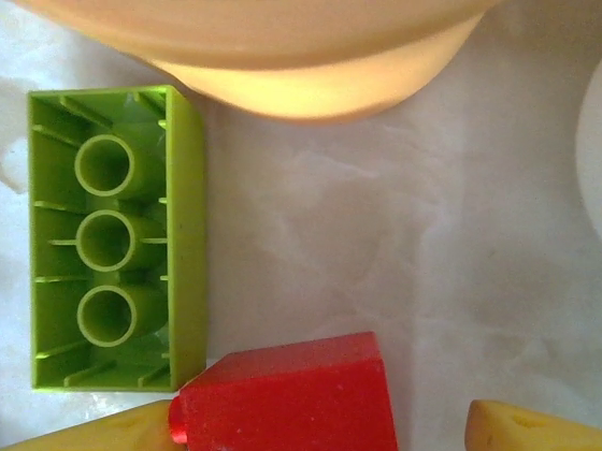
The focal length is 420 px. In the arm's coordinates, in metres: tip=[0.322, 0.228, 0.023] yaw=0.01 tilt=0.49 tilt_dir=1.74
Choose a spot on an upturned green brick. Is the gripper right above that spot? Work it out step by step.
Upturned green brick: at (115, 236)
Spot straight below the gripper: (327, 421)
Gap right in the picture ≈ -0.051 m
Gap up in the picture ≈ 0.042 m
Picture right, in the arm's axes = (cos(yaw), sin(yaw)) = (cos(0.01), sin(0.01)) = (1.000, 0.010)
Picture up, in the arm's axes = (-sin(yaw), cos(yaw)) = (-0.010, 1.000)
Move = gap right × picture right + gap up × picture up = -0.051 × (1.000, 0.010) + 0.042 × (-0.010, 1.000) = (-0.051, 0.041) m
New position = tip + move = (0.322, 0.228) + (-0.051, 0.041) = (0.271, 0.269) m
Length of the move = √((-0.051)² + 0.041²) = 0.065 m
Lined up (within 0.02 m)? 0.065 ≥ 0.02, so no
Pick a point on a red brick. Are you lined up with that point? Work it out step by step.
Red brick: at (287, 428)
Spot straight below the gripper: (327, 421)
Gap right in the picture ≈ -0.006 m
Gap up in the picture ≈ 0.004 m
Picture right, in the arm's axes = (cos(yaw), sin(yaw)) = (cos(0.01), sin(0.01)) = (1.000, 0.010)
Picture up, in the arm's axes = (-sin(yaw), cos(yaw)) = (-0.010, 1.000)
Move = gap right × picture right + gap up × picture up = -0.006 × (1.000, 0.010) + 0.004 × (-0.010, 1.000) = (-0.006, 0.004) m
New position = tip + move = (0.322, 0.228) + (-0.006, 0.004) = (0.316, 0.232) m
Length of the move = √((-0.006)² + 0.004²) = 0.007 m
Lined up (within 0.02 m)? 0.007 < 0.02, so yes
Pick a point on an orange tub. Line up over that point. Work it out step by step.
Orange tub: at (303, 43)
Spot straight below the gripper: (327, 421)
Gap right in the picture ≈ 0.002 m
Gap up in the picture ≈ 0.055 m
Picture right, in the arm's axes = (cos(yaw), sin(yaw)) = (cos(0.01), sin(0.01)) = (1.000, 0.010)
Picture up, in the arm's axes = (-sin(yaw), cos(yaw)) = (-0.010, 1.000)
Move = gap right × picture right + gap up × picture up = 0.002 × (1.000, 0.010) + 0.055 × (-0.010, 1.000) = (0.001, 0.055) m
New position = tip + move = (0.322, 0.228) + (0.001, 0.055) = (0.323, 0.283) m
Length of the move = √(0.001² + 0.055²) = 0.055 m
Lined up before moving (within 0.02 m)? 0.055 ≥ 0.02, so no
